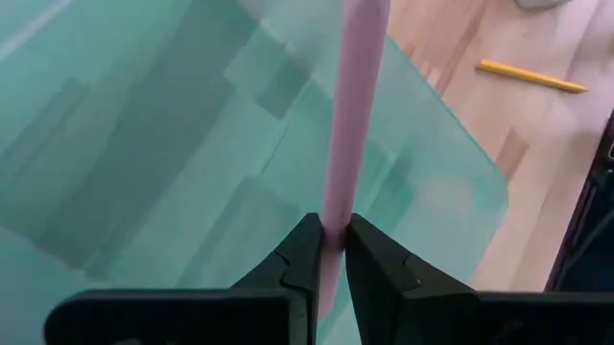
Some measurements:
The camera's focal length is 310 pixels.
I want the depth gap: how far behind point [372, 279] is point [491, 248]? around 20.1 cm
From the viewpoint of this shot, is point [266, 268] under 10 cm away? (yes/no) yes
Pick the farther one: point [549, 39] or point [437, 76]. point [549, 39]
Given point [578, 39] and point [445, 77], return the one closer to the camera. point [445, 77]
